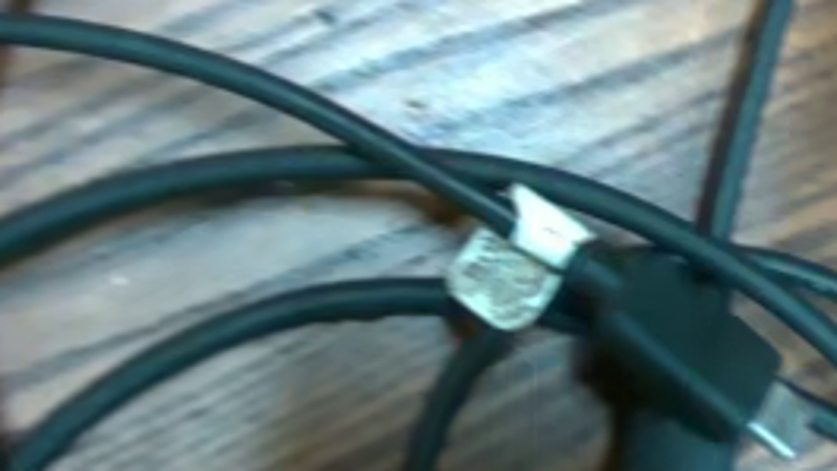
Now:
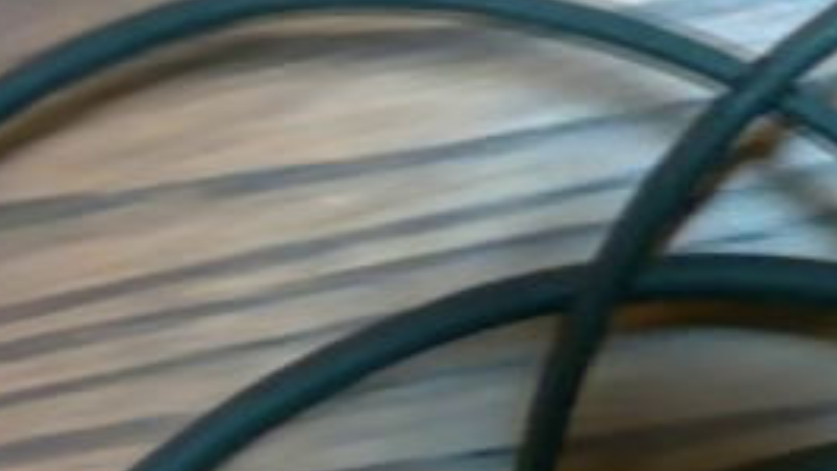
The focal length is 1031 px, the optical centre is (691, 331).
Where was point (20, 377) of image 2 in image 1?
out of view
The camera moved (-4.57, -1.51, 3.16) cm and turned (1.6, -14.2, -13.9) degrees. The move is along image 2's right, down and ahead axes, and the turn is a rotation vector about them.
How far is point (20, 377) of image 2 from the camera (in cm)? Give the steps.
In image 1: out of view, so can't triangulate
Estimated depth: about 9.8 cm
